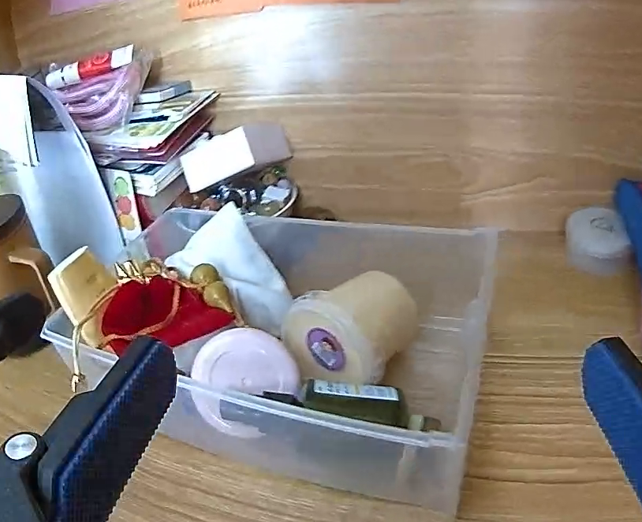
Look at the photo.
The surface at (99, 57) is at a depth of 0.39 meters.
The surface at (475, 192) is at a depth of 0.42 meters.
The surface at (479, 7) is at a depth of 0.33 meters.
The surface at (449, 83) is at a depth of 0.37 meters.
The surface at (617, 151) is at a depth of 0.35 meters.
